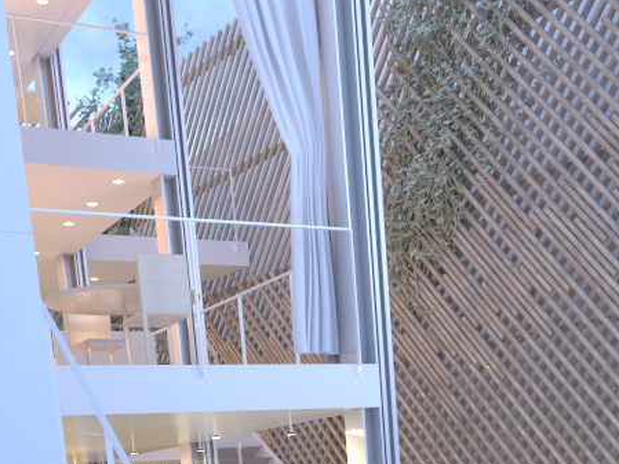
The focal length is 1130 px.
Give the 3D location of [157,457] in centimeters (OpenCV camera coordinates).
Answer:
(-109, 149, 821)

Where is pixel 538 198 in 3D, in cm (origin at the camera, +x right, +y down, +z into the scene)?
(157, -22, 852)

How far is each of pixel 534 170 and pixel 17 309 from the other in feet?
15.6

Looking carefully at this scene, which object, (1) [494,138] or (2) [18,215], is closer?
(2) [18,215]

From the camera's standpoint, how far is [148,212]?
10.7 meters

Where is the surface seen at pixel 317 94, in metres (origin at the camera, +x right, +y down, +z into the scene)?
(0.04, -0.47, 4.94)

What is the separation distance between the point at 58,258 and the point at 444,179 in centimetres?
274

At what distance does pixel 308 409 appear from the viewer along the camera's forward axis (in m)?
4.53

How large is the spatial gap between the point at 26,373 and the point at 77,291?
101 inches

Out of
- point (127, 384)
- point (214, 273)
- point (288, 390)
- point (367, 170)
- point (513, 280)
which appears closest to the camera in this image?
point (127, 384)

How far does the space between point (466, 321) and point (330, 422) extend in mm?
1519

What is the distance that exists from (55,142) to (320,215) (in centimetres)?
195

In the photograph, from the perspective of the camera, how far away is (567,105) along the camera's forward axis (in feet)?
20.8

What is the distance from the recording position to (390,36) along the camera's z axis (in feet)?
24.3

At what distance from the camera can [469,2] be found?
7035 millimetres

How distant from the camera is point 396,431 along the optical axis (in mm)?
4653

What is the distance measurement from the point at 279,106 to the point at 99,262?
3876mm

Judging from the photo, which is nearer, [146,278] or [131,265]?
[146,278]

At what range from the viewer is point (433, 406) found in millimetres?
7001

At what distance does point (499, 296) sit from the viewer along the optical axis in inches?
260

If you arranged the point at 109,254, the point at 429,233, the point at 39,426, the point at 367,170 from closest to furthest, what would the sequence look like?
the point at 39,426 → the point at 367,170 → the point at 429,233 → the point at 109,254

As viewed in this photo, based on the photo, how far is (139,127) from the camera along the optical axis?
10.4 meters

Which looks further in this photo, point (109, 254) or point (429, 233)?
point (109, 254)
